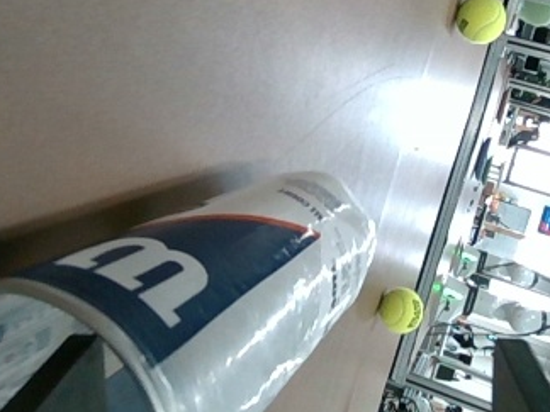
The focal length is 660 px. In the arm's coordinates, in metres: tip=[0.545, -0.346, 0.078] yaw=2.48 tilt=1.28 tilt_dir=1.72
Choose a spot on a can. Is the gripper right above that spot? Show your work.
Can: at (140, 361)
Where the gripper would land: (202, 337)
Error right in the picture: about -0.016 m
Error up in the picture: about 0.016 m (measured in the arm's xy plane; from this camera angle, the point appears below the landing spot)
Picture right, in the arm's axes = (cos(yaw), sin(yaw)) = (cos(2.48), sin(2.48)) = (-0.789, 0.614)
Picture up, in the arm's axes = (-sin(yaw), cos(yaw)) = (-0.614, -0.789)
Move = error right * picture right + error up * picture up = -0.016 * (-0.789, 0.614) + 0.016 * (-0.614, -0.789) = (0.003, -0.022) m
Target = tip + move = (0.545, -0.346) + (0.003, -0.022) = (0.548, -0.368) m
Length of the move = sqrt(0.003^2 + (-0.022)^2) = 0.022 m
Lined up (within 0.02 m)? 0.022 >= 0.02, so no
